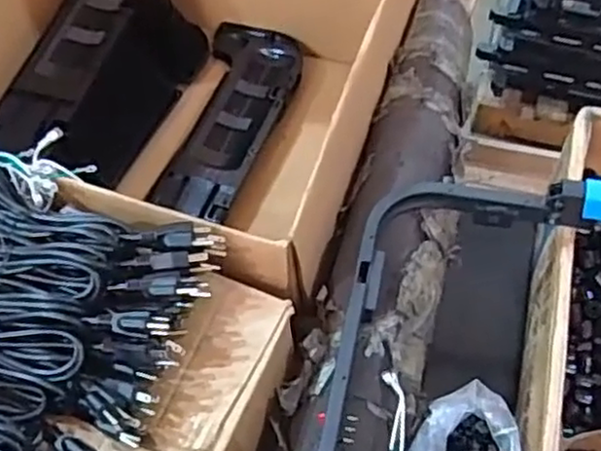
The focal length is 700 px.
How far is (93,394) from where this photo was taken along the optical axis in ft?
1.962

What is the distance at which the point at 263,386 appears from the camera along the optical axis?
2.228ft

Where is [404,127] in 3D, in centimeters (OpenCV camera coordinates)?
(12.6, -11.5, 87.2)

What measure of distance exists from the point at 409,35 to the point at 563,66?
3.489ft

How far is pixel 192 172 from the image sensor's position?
104.2cm

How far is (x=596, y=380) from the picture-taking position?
0.804m

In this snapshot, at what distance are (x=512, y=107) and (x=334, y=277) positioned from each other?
1.291m

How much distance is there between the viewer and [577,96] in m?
1.868

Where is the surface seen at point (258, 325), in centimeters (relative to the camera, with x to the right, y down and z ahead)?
(-4.1, 10.0, 66.7)

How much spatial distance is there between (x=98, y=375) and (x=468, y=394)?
364mm

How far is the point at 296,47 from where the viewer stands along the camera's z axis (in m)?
1.160

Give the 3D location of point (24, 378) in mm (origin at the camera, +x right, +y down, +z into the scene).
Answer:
(-257, 145, 635)

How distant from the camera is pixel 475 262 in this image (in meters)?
0.955

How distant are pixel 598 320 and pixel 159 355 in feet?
1.749

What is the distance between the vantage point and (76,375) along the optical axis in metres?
0.623

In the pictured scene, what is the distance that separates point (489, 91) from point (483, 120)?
0.079 metres

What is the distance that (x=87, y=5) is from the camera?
1071 millimetres

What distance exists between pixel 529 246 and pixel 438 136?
0.231 meters
